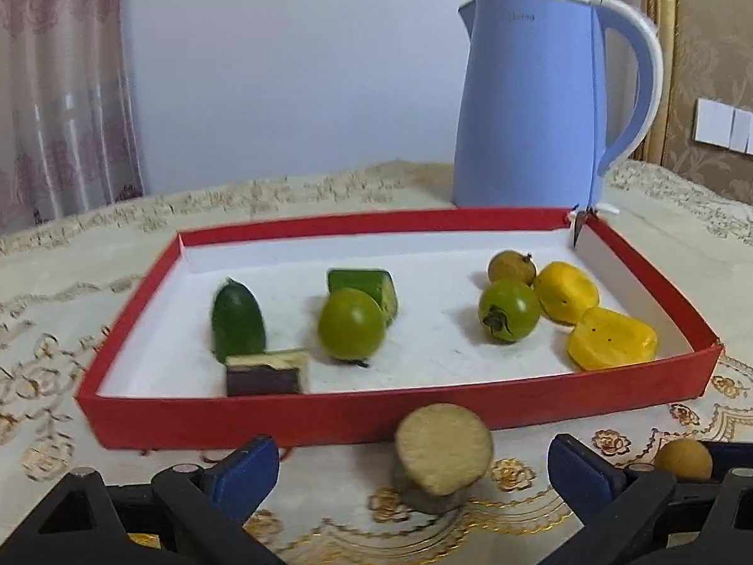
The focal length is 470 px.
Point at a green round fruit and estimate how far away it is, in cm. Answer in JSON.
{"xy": [349, 327], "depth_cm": 22.7}
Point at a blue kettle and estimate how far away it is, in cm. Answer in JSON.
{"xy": [532, 127], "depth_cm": 38.9}
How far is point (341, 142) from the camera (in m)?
1.048
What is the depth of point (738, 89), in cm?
69.4
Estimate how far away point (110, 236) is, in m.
0.402
